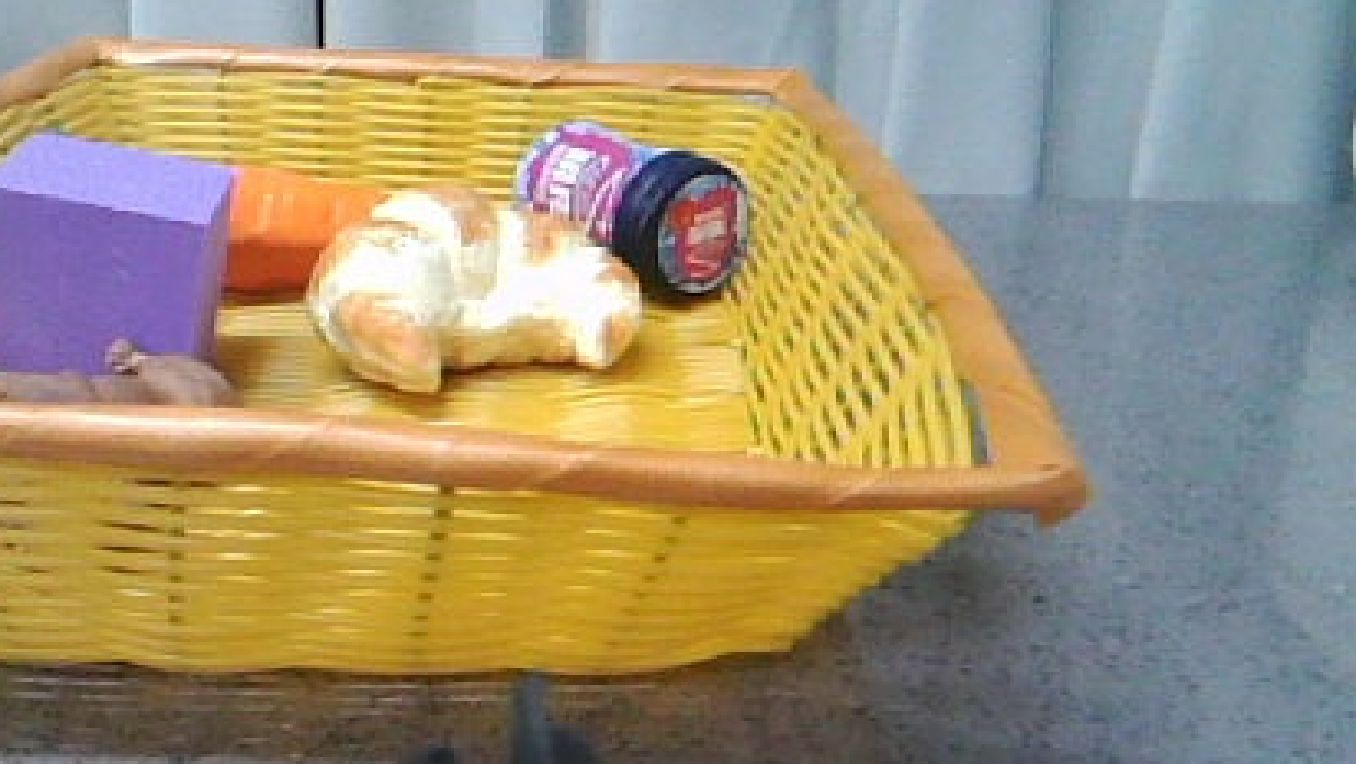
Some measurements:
Query: Seen from the camera, which is farther off, the purple block or the jar?
Result: jar
Query: wondering how long the croissant is
[m] Digits only.
Result: 0.095
Query: Depth of the carrot from the viewer (m)? Digits only.
Result: 0.532
Query: Is the width of the croissant above 0.08 m?
Result: Nope.
